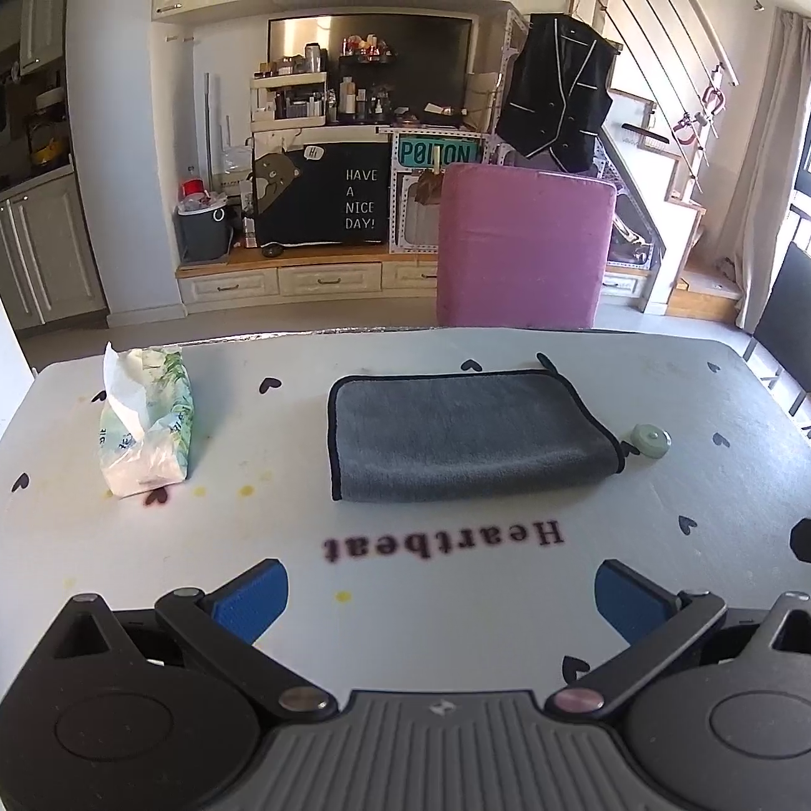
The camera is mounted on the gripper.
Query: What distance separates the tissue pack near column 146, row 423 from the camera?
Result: approx. 38.8 cm
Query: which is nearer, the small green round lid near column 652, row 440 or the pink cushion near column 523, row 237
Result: the small green round lid
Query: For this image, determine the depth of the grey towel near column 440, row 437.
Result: approx. 48.3 cm
